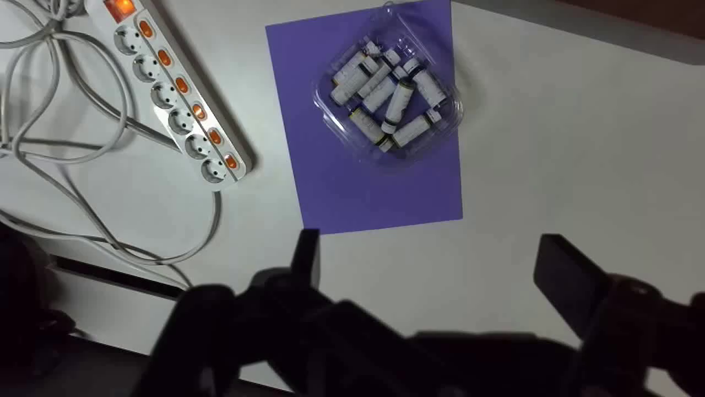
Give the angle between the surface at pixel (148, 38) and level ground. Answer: 9 degrees
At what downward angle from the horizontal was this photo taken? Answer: 70 degrees
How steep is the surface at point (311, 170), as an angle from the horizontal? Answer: 1 degree
